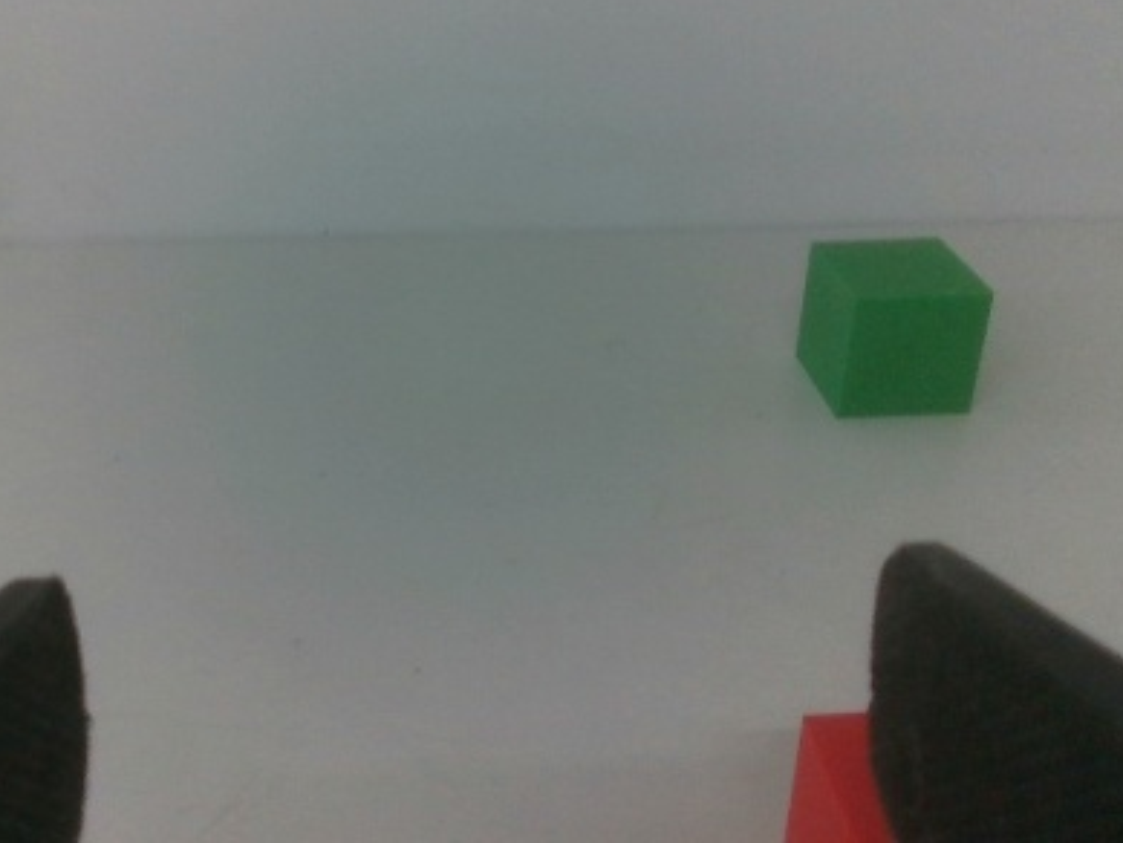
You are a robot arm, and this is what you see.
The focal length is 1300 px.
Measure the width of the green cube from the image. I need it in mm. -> 70 millimeters
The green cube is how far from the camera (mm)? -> 469 millimeters
